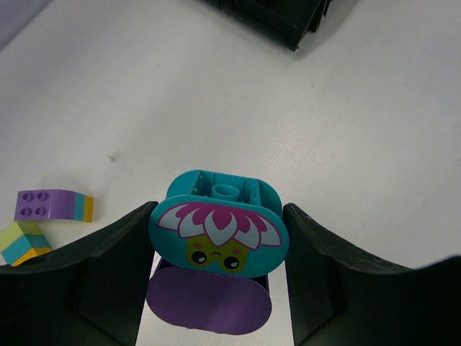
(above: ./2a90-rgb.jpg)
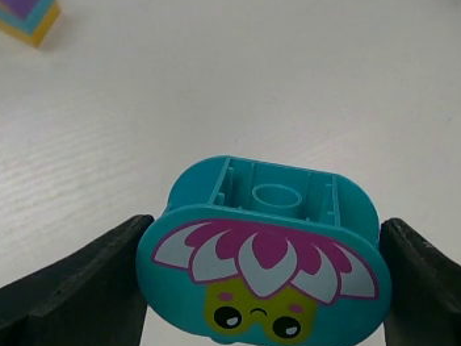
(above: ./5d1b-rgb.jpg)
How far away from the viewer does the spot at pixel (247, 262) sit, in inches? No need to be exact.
5 inches
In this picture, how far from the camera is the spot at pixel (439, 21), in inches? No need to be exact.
16 inches
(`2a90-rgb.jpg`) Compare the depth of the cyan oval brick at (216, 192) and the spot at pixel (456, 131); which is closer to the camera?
the cyan oval brick at (216, 192)
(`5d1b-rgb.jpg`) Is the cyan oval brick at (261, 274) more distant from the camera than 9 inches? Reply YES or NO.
NO
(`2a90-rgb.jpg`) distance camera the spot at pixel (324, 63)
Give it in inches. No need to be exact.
15 inches
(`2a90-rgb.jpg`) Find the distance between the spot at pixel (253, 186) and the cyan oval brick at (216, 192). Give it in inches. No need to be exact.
1 inch
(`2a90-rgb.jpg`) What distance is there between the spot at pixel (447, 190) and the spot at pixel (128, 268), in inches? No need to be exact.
14 inches
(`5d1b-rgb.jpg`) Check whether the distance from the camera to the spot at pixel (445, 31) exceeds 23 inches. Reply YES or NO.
NO
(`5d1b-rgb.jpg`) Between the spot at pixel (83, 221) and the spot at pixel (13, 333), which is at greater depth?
the spot at pixel (83, 221)
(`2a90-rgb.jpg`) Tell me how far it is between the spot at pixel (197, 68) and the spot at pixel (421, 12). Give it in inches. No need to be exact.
12 inches
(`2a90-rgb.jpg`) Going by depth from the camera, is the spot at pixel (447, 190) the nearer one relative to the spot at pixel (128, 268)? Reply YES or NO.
NO
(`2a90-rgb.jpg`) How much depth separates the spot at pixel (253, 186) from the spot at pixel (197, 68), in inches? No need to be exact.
10 inches
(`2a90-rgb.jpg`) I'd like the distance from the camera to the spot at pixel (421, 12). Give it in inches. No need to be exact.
15 inches
